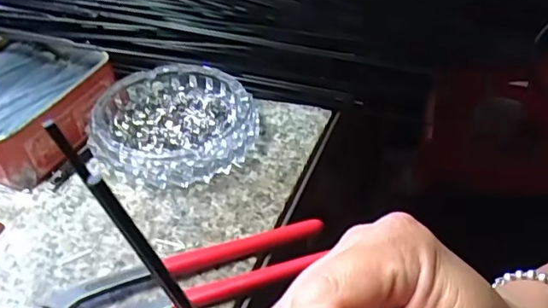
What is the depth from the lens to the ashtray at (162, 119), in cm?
41.9
